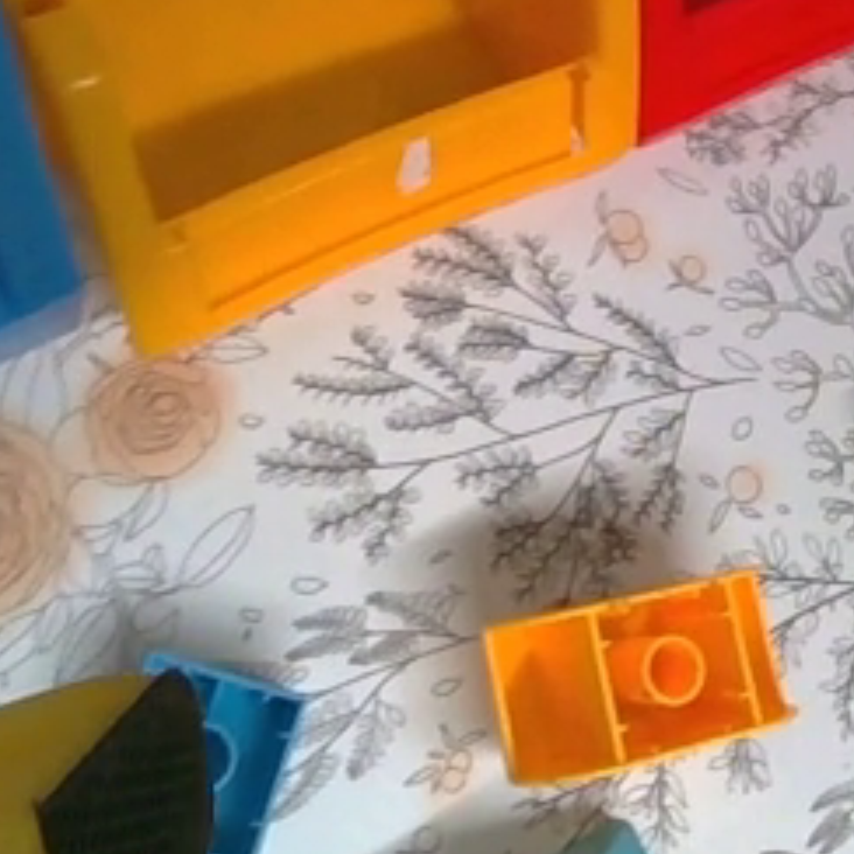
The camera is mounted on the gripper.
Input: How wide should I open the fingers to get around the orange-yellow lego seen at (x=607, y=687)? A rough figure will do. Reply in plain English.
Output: Around 3 centimetres, I'd say.
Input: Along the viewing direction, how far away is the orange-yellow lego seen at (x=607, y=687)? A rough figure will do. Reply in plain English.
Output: Estimated at 26 centimetres.
